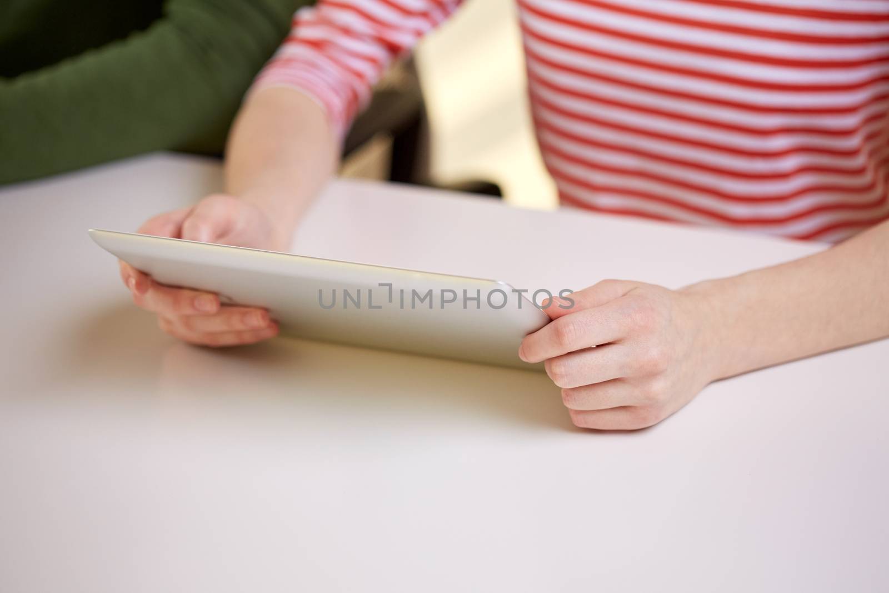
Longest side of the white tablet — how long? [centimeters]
22.5 cm.
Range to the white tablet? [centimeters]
60.0 cm.
